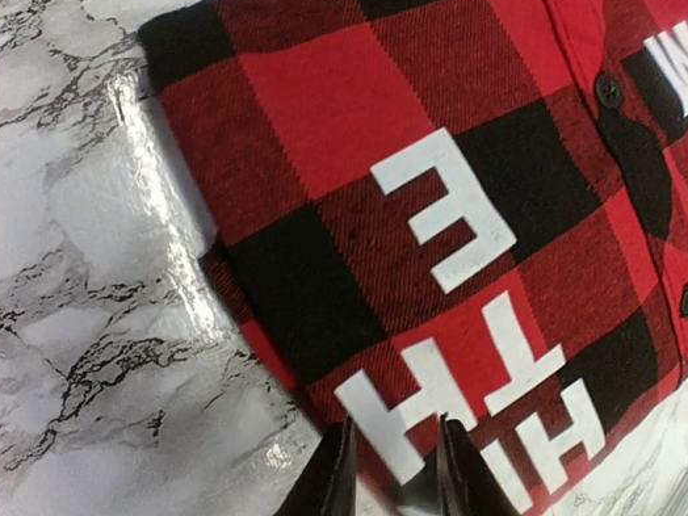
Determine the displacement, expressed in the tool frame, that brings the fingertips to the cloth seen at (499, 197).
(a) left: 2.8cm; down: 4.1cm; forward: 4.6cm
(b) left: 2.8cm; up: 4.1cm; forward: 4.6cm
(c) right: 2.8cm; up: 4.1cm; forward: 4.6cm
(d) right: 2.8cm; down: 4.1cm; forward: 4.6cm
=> c
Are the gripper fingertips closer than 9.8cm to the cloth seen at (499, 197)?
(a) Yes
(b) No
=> a
